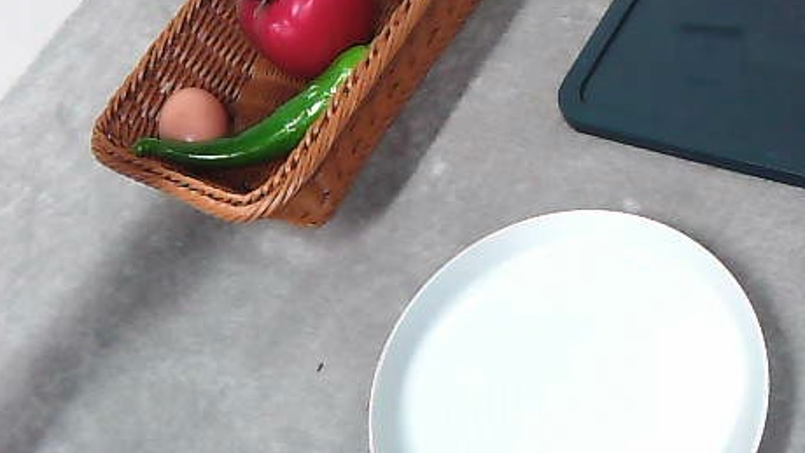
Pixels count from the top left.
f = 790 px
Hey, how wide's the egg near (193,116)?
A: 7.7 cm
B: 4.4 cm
B
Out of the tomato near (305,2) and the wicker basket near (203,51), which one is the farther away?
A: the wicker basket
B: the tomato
A
